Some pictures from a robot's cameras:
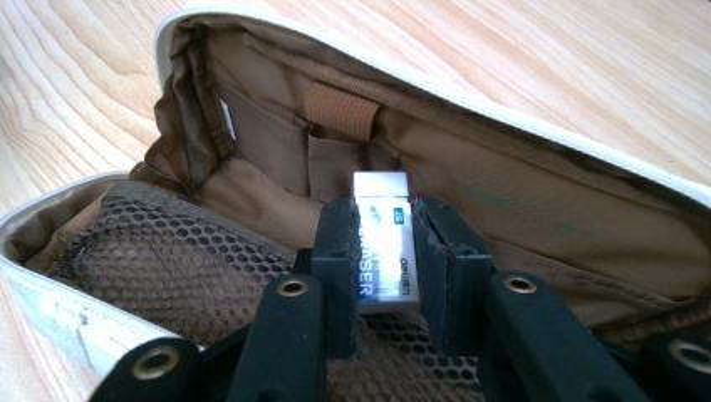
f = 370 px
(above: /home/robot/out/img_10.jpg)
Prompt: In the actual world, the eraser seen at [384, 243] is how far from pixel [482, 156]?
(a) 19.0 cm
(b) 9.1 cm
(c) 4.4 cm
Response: (c)

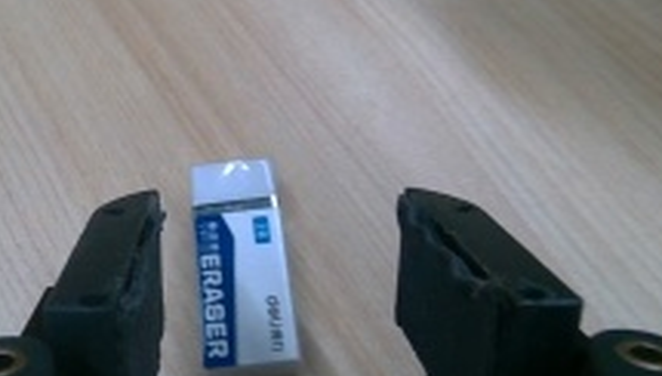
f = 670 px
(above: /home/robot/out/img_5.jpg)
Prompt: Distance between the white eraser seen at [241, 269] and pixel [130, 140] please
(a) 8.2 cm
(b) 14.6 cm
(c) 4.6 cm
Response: (c)

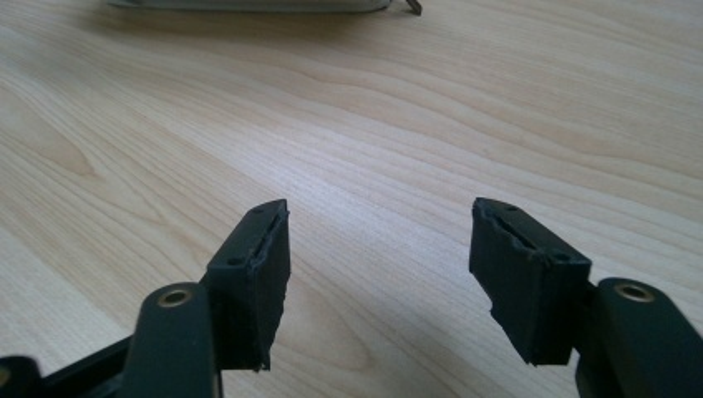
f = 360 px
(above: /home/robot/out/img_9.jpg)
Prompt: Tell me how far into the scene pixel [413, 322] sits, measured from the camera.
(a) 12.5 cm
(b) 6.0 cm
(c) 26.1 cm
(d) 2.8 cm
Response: (a)

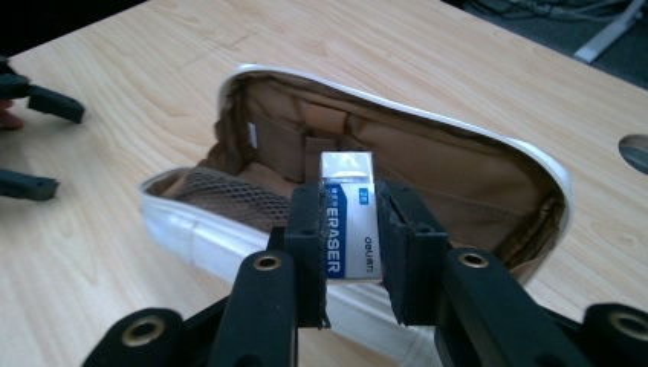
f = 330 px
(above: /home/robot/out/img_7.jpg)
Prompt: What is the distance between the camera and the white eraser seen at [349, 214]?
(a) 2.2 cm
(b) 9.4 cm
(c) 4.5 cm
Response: (b)

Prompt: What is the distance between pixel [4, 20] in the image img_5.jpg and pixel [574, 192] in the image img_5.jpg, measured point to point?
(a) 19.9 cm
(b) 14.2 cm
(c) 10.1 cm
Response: (b)

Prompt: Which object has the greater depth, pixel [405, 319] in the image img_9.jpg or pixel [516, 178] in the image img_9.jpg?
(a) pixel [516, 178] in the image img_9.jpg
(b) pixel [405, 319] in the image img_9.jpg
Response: (a)

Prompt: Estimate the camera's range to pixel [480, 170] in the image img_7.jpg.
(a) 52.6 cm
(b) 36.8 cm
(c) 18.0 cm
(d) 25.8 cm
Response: (c)

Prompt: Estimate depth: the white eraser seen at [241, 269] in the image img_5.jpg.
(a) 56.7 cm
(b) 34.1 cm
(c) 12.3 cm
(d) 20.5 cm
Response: (c)

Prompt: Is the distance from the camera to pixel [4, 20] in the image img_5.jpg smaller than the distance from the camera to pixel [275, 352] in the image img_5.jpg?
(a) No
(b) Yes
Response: (a)

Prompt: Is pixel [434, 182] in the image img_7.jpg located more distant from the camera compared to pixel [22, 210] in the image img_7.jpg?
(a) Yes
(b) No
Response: (b)

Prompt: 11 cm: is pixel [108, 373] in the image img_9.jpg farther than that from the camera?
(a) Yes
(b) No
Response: (b)

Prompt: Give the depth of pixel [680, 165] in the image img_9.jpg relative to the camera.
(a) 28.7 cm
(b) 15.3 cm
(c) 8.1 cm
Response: (b)

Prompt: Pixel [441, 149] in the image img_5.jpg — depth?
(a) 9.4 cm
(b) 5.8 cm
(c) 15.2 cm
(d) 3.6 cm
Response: (c)

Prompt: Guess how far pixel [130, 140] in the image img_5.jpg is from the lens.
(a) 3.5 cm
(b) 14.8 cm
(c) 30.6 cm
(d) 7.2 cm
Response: (b)

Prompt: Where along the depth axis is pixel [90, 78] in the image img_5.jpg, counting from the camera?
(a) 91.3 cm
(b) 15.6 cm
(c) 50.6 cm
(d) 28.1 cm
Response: (b)

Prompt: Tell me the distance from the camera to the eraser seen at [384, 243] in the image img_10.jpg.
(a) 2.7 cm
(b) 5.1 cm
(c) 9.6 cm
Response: (c)

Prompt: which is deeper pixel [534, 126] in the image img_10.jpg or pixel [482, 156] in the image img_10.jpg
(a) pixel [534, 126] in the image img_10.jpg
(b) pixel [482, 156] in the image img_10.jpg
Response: (b)

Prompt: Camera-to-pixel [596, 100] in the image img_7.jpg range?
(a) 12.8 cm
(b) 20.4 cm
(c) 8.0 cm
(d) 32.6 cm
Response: (d)

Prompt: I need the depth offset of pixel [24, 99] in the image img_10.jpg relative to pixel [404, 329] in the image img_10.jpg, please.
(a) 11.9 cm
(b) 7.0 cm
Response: (a)

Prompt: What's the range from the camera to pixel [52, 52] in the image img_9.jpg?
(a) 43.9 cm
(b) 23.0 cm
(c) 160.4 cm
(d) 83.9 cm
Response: (b)

